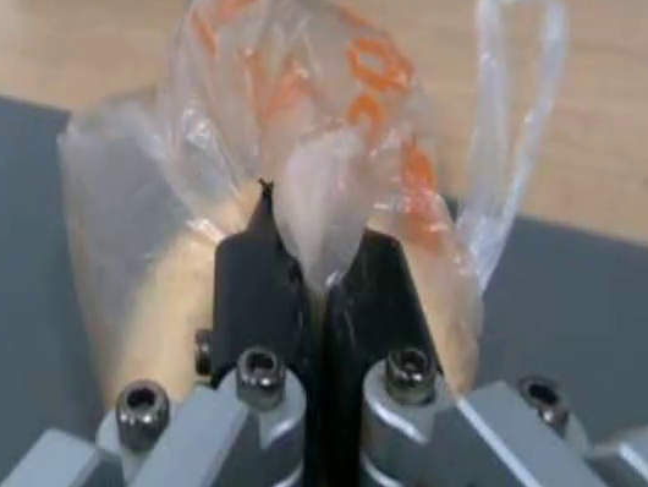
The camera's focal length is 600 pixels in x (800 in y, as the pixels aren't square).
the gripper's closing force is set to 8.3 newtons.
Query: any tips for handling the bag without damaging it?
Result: grip it gently by the gathered plastic and lift slowly so the thin bag doesn't tear and the contents don't get squashed.
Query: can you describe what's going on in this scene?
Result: a gripper with black fingers and silver-grey parts is closed on a see-through plastic bag with orange printing. there's something pale yellowish inside the bag. it's over a dark grey surface, with a light wood-coloured surface behind.
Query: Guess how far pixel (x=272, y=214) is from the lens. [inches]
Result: 5.0
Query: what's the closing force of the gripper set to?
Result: it's set to 8.3 newtons.
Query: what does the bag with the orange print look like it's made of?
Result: it looks like thin, clear plastic.
